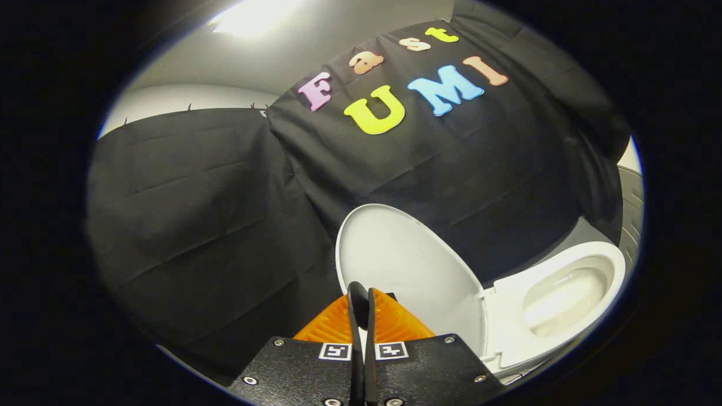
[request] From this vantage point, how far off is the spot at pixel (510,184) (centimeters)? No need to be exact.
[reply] 76 cm.
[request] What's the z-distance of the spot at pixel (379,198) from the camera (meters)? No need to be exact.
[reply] 0.99 m.
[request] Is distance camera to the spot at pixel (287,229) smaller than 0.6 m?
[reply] No.
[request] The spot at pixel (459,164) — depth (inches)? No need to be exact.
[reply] 33 in.
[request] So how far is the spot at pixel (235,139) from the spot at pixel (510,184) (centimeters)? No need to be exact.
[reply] 157 cm.
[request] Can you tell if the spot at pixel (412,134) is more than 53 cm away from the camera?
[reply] Yes.
